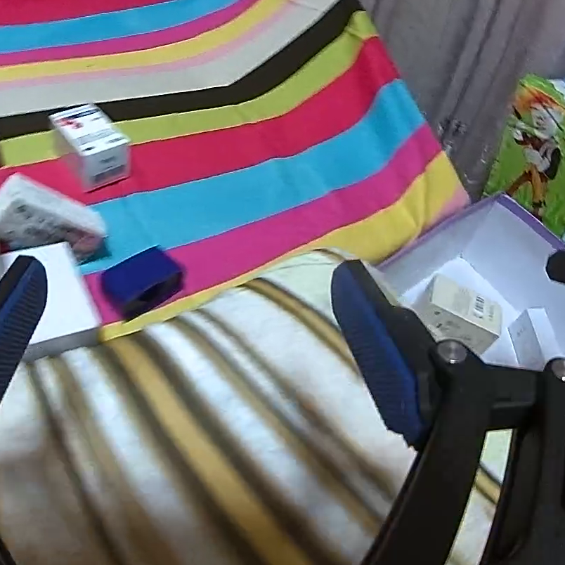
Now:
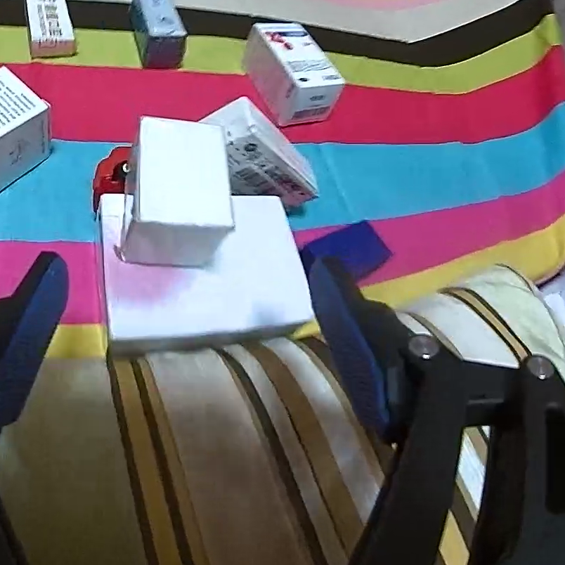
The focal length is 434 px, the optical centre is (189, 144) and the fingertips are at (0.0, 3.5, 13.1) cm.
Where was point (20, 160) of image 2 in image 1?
out of view
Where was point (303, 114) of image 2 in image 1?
[103, 177]
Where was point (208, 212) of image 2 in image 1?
out of view
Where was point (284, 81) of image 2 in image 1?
[77, 155]
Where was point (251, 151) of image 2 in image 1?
[24, 211]
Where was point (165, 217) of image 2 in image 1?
out of view
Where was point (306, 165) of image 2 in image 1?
[92, 214]
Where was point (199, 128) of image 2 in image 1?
out of view
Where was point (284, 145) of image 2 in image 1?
[62, 202]
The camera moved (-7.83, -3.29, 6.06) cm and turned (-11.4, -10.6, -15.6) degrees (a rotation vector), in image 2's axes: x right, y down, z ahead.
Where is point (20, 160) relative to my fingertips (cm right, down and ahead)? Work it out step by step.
Match in image 1: out of view, so can't triangulate
Depth ≈ 20.5 cm
Right of the camera ≈ -8.5 cm
Down from the camera ≈ 0.8 cm
Offset = (right, down, depth) - fingertips = (-8.5, 0.8, 20.5) - (0.0, 3.5, 13.1) = (-8.5, -2.7, 7.4) cm
Between the fingers? no
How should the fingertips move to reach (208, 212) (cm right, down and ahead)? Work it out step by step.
Match in image 1: out of view, so can't triangulate
Depth ≈ 14.2 cm
Right of the camera = (x - centre x) * depth / focal length = (208 - 189) * 14.2 / 434 = 0.6 cm
Down from the camera = (y - centre y) * depth / focal length = (212 - 144) * 14.2 / 434 = 2.2 cm
Offset = (right, down, depth) - fingertips = (0.6, 2.2, 14.2) - (0.0, 3.5, 13.1) = (0.6, -1.3, 1.1) cm
Between the fingers? maybe
